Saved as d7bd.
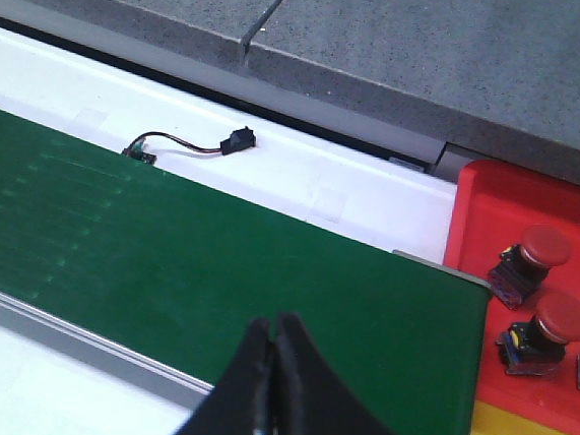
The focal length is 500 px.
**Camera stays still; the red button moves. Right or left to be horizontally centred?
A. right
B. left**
B

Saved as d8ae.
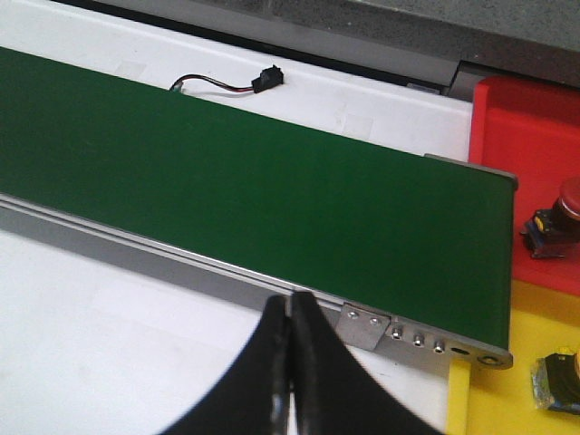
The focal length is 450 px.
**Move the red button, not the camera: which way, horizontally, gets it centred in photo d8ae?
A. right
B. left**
B

